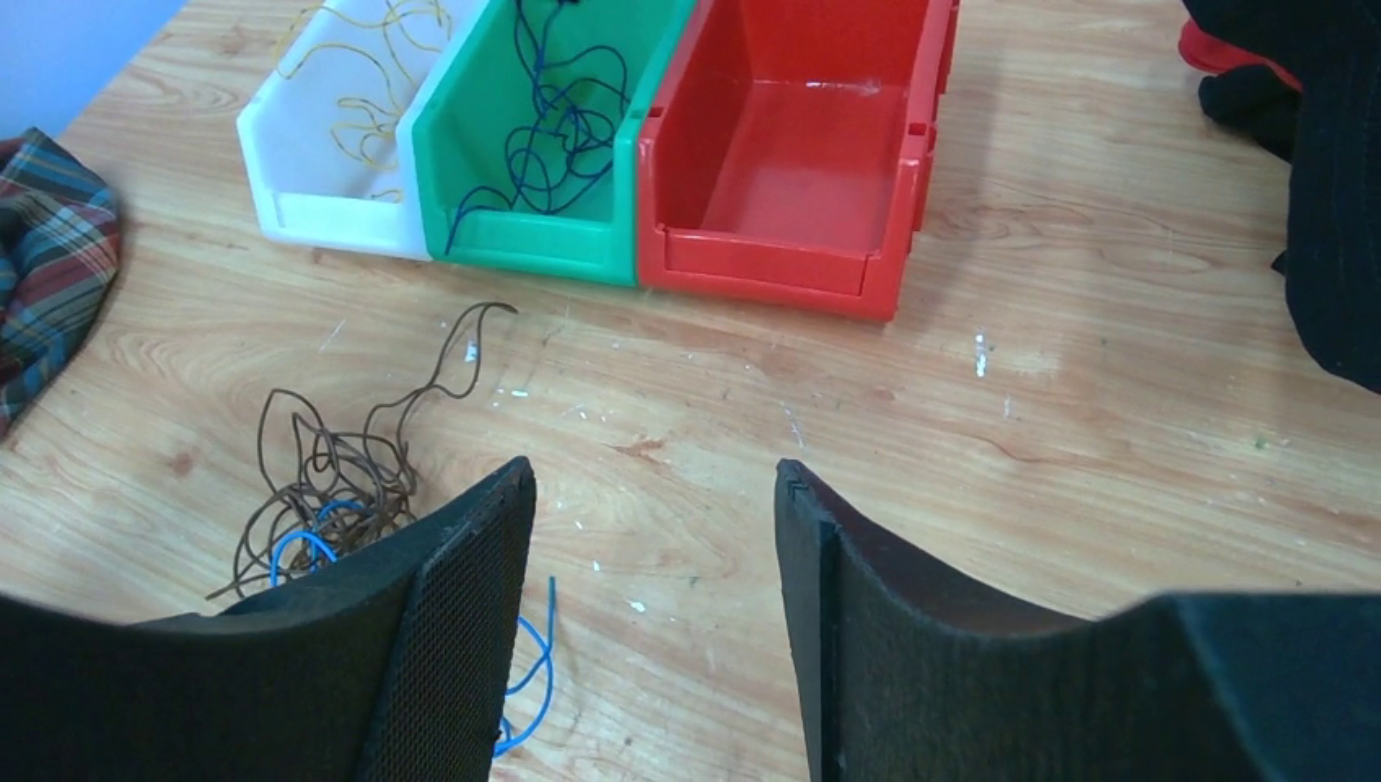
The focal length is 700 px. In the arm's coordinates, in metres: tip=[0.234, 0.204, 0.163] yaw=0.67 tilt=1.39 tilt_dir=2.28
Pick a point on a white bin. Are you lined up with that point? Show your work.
White bin: at (333, 202)
Going straight down, the gripper lands at: (750, 624)
Error right in the picture ≈ -0.215 m
Error up in the picture ≈ 0.221 m
Picture right, in the arm's axes = (cos(yaw), sin(yaw)) = (cos(0.67), sin(0.67)) = (0.784, 0.621)
Picture up, in the arm's axes = (-sin(yaw), cos(yaw)) = (-0.621, 0.784)
Move = error right × picture right + error up × picture up = -0.215 × (0.784, 0.621) + 0.221 × (-0.621, 0.784) = (-0.306, 0.040) m
New position = tip + move = (0.234, 0.204) + (-0.306, 0.040) = (-0.072, 0.244) m
Distance to move = √((-0.306)² + 0.040²) = 0.309 m
Lined up (within 0.02 m)? 0.309 ≥ 0.02, so no
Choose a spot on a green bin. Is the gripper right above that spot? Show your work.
Green bin: at (572, 245)
Going straight down, the gripper lands at: (750, 624)
Error right in the picture ≈ -0.073 m
Error up in the picture ≈ 0.172 m
Picture right, in the arm's axes = (cos(yaw), sin(yaw)) = (cos(0.67), sin(0.67)) = (0.784, 0.621)
Picture up, in the arm's axes = (-sin(yaw), cos(yaw)) = (-0.621, 0.784)
Move = error right × picture right + error up × picture up = -0.073 × (0.784, 0.621) + 0.172 × (-0.621, 0.784) = (-0.164, 0.090) m
New position = tip + move = (0.234, 0.204) + (-0.164, 0.090) = (0.070, 0.294) m
Distance to move = √((-0.164)² + 0.090²) = 0.187 m
Lined up (within 0.02 m)? 0.187 ≥ 0.02, so no
